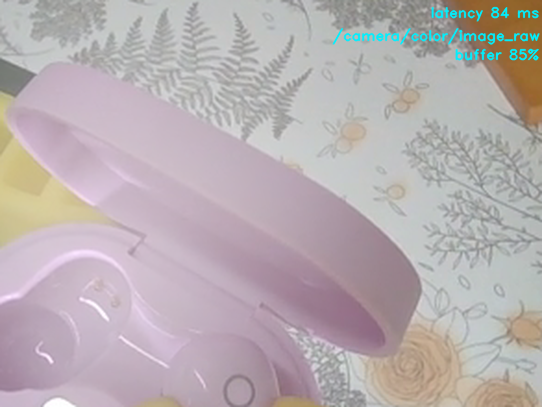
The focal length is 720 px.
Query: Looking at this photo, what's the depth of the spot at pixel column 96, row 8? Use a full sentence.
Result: Relative to the camera, the spot at pixel column 96, row 8 sits at a depth of 18.6 in.
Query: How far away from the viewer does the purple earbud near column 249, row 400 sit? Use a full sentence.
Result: The estimated depth of the purple earbud near column 249, row 400 from the camera is 3.5 in.
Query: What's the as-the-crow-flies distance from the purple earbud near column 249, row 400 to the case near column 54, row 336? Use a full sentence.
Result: The purple earbud near column 249, row 400 and the case near column 54, row 336 sit about 1.6 in from each other.
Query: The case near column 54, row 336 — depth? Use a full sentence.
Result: The estimated depth of the case near column 54, row 336 from the camera is 4.4 in.
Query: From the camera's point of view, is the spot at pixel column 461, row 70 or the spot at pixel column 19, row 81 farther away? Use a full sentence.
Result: When the spot at pixel column 19, row 81 and the spot at pixel column 461, row 70 are compared by camera distance, the farther is the spot at pixel column 461, row 70.
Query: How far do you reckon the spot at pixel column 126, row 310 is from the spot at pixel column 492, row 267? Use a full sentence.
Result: The spot at pixel column 126, row 310 and the spot at pixel column 492, row 267 sit about 10.7 in from each other.
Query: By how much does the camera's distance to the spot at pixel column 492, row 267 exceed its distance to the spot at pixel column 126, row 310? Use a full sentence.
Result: Along the depth axis, the spot at pixel column 492, row 267 lies beyond the spot at pixel column 126, row 310 by 9.5 in.
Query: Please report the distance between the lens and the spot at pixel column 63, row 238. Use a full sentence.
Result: From where the picture was taken, the spot at pixel column 63, row 238 is about 4.4 in away.
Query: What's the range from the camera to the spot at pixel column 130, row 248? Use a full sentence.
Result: Relative to the camera, the spot at pixel column 130, row 248 sits at a depth of 4.4 in.
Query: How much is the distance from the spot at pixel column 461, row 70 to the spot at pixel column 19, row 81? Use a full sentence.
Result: Measured point to point, the spot at pixel column 461, row 70 and the spot at pixel column 19, row 81 are 12.5 in apart.
